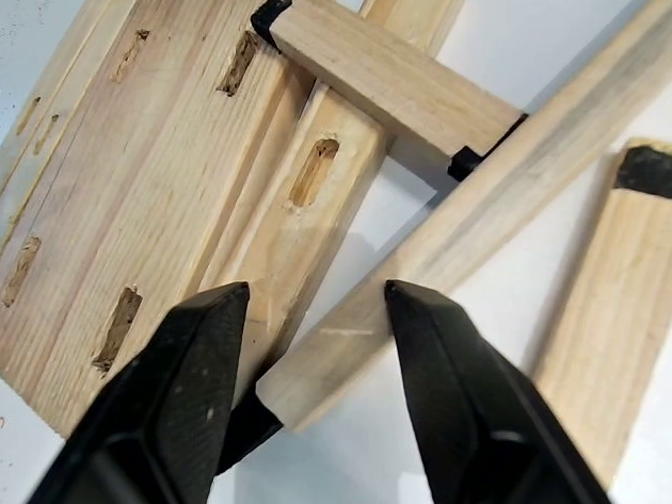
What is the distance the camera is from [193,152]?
142mm

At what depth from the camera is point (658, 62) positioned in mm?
101

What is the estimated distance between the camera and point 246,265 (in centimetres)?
12.1

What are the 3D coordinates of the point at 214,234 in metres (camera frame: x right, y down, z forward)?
(-0.049, -0.007, 0.130)

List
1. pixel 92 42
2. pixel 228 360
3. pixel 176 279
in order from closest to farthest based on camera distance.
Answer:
pixel 228 360 → pixel 176 279 → pixel 92 42

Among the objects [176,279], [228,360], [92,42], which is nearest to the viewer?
[228,360]

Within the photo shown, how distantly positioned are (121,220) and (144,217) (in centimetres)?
1.4

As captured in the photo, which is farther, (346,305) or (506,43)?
(506,43)

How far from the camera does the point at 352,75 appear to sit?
0.407ft

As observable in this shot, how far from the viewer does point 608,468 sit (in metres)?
0.081

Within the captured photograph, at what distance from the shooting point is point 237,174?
0.438 feet

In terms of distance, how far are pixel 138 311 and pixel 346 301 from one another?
8.5cm

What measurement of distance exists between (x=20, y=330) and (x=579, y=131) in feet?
0.781

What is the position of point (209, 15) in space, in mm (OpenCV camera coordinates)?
(-61, -114, 162)

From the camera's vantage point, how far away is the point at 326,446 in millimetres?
116

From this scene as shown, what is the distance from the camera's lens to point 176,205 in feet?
0.448

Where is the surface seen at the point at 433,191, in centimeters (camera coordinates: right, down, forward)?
(4.0, -2.5, 13.7)

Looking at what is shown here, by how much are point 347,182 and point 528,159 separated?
57 millimetres

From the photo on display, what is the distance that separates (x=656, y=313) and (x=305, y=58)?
0.145 metres

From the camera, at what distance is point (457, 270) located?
101mm

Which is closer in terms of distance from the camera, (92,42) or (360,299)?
(360,299)

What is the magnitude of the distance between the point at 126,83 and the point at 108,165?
0.156 ft

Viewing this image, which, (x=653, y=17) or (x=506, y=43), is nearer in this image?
(x=653, y=17)
